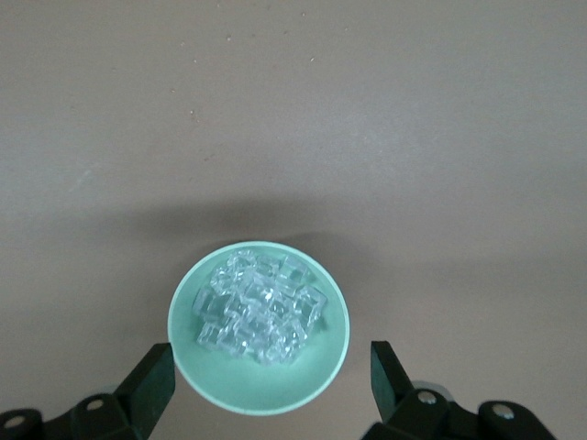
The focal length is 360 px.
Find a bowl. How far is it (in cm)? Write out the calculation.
Location: (241, 385)
Edges: (168, 328), (348, 328)
Apparent size = 348 - 168 = 180 px
True size ≈ 13.5 cm
Depth = focal length · true size / apparent size = 360 · 13.5 / 180 = 27.0 cm
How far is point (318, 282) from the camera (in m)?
0.287
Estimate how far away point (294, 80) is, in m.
0.292
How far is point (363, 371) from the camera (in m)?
0.322
